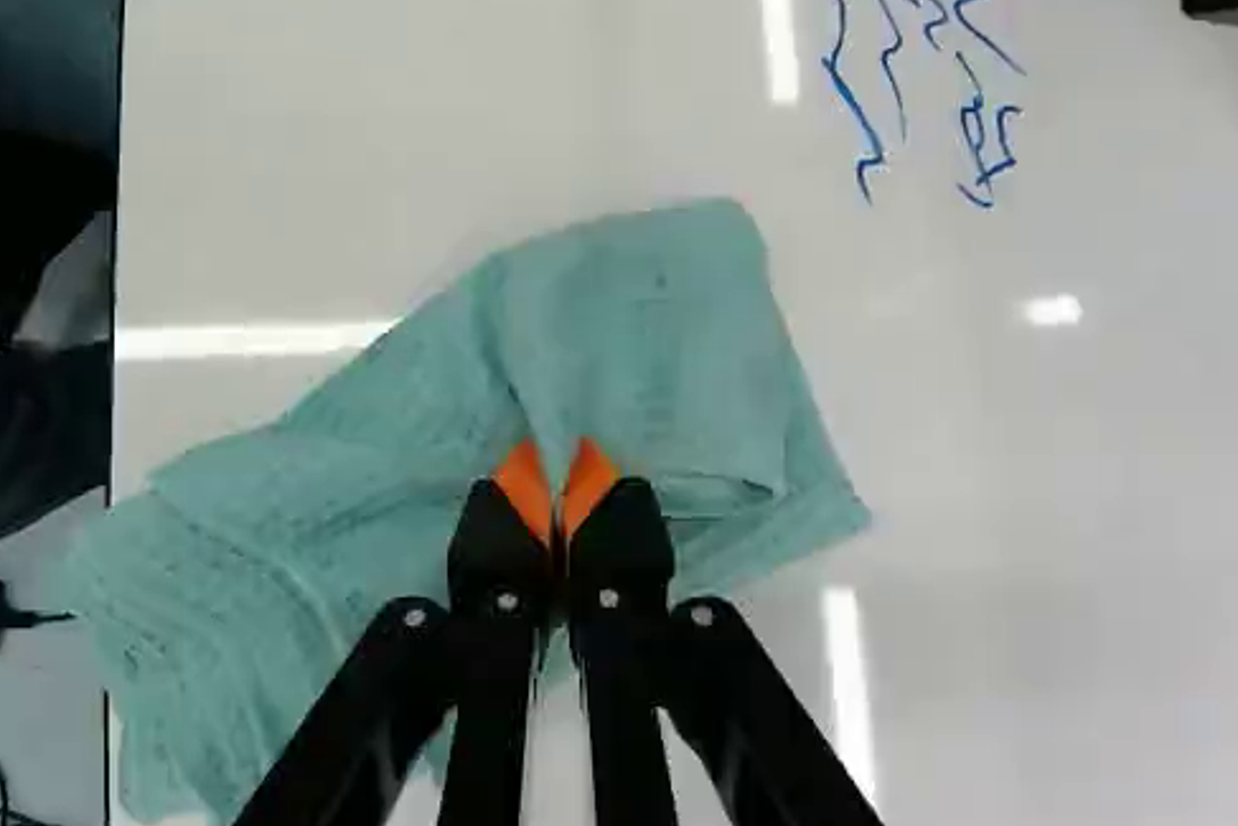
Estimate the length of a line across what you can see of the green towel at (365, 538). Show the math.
Real size ≈ 24.5 cm
Edges: (101, 663), (787, 340)
Apparent size = √((787 - 101)² + (663 - 340)²) = 758 px
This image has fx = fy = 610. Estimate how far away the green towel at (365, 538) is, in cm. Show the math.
Distance from the camera = focal length · real size / apparent size = 610 · 24.5 / 758 = 19.7 cm
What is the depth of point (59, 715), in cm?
91.9
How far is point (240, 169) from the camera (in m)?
0.23
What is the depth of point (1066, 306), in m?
0.23
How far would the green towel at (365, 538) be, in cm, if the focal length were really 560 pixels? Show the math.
Distance from the camera = focal length · real size / apparent size = 560 · 24.5 / 758 = 18.1 cm
